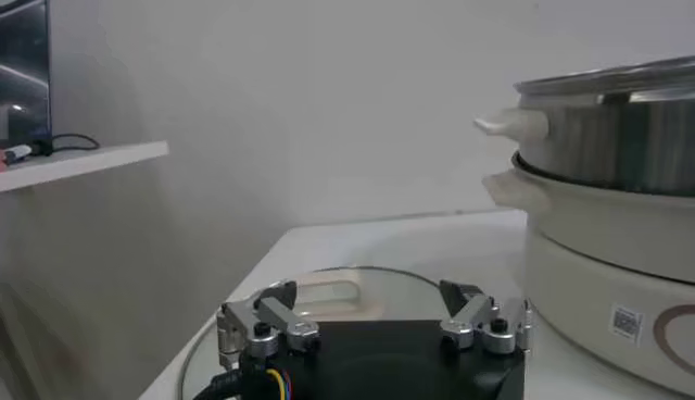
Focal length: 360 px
1. For the steamer at [619, 228] and the spot at pixel [306, 67], which is farther from the camera?
The spot at pixel [306, 67].
2. Say which is more distant from the camera: the spot at pixel [655, 361] or the spot at pixel [76, 374].
The spot at pixel [76, 374].
3. How far away from the viewer does the spot at pixel [644, 186] sit, in centimetres?
21.9 cm.
4. which is deeper the spot at pixel [197, 23] or the spot at pixel [95, 230]
The spot at pixel [95, 230].
5. How far does the camera sit from the spot at pixel [415, 126], in centimetres?
61.9 cm.
